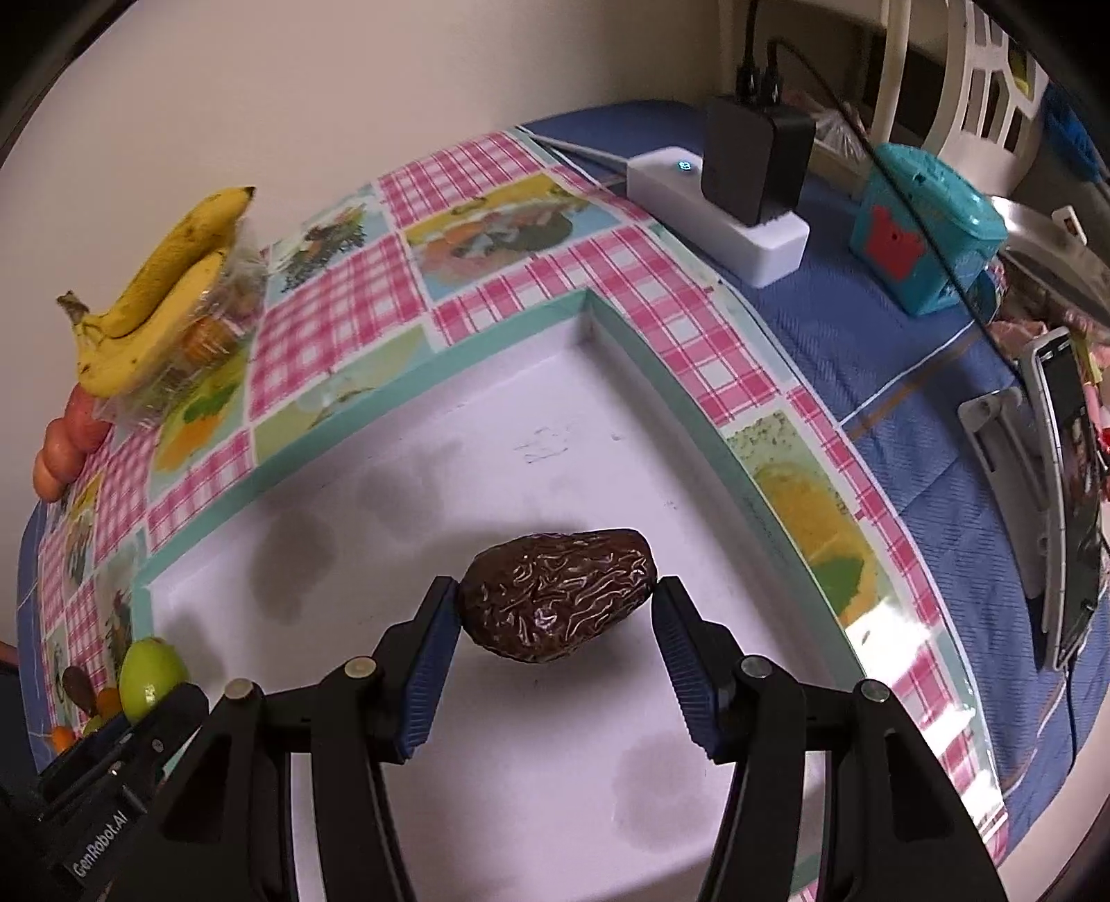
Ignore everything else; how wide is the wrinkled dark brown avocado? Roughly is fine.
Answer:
3 cm
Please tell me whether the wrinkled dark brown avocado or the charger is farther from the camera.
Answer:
the charger
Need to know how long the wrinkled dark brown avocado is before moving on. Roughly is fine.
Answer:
5 cm
